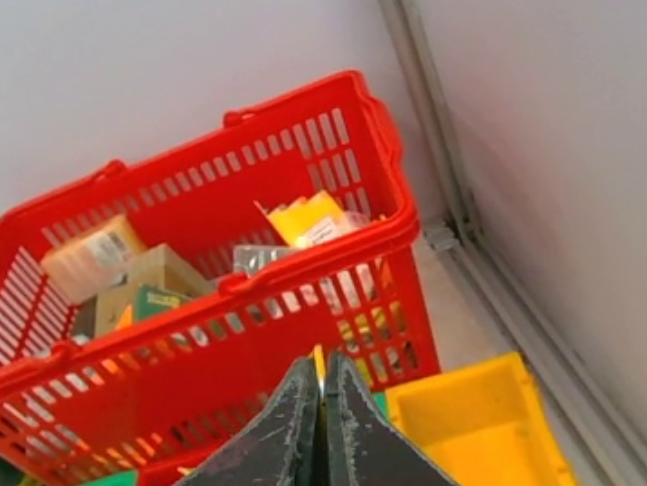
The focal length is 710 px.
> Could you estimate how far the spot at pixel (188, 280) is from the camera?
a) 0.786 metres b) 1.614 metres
a) 0.786 metres
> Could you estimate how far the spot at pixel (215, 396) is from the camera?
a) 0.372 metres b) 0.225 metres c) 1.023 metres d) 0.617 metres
d) 0.617 metres
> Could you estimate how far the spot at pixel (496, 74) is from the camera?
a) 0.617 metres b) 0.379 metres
a) 0.617 metres
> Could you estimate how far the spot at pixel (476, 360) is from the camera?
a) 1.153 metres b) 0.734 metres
b) 0.734 metres
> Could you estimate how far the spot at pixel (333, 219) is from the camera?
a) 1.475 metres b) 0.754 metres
b) 0.754 metres
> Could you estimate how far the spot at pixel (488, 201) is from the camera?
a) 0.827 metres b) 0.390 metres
a) 0.827 metres
